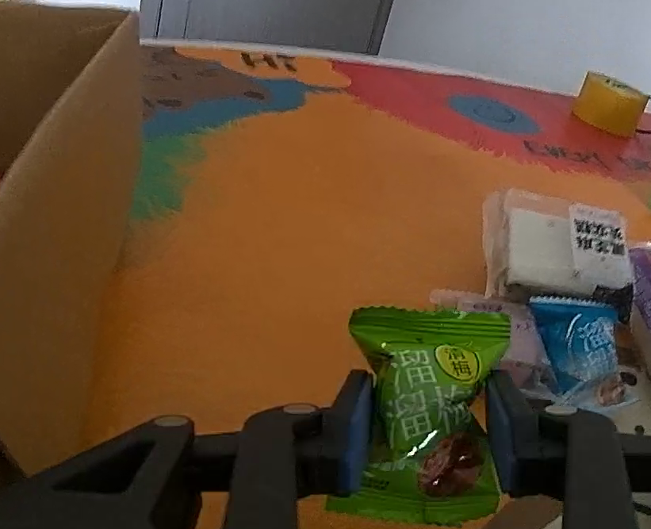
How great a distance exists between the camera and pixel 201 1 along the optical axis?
1.760 metres

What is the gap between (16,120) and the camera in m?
0.245

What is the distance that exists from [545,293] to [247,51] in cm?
39.8

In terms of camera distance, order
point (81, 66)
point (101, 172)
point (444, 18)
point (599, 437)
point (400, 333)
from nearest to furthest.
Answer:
point (599, 437) < point (400, 333) < point (101, 172) < point (81, 66) < point (444, 18)

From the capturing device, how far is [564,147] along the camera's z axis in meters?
0.505

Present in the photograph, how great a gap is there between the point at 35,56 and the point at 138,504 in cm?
22.6

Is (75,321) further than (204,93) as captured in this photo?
No

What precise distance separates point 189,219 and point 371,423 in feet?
0.615

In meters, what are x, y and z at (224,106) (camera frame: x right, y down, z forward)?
(-0.076, -0.114, 0.420)

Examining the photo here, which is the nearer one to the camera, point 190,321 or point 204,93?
point 190,321

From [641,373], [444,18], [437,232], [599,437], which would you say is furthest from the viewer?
[444,18]

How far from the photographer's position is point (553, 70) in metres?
1.207

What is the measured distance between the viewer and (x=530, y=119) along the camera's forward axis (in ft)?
1.814

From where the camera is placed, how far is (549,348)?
0.235 metres

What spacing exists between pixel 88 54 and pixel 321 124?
22.1 cm

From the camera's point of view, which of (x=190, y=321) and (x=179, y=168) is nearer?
(x=190, y=321)

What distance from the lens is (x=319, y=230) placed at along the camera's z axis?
0.311 meters

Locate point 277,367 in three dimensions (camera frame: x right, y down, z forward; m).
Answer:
(-0.019, 0.040, 0.228)

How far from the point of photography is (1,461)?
0.105 meters

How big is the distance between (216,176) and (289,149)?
67 millimetres

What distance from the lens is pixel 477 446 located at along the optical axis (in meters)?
0.134

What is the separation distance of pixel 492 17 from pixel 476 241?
1.290m

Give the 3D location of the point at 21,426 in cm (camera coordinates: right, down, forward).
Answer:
(-6.6, 3.4, 11.1)
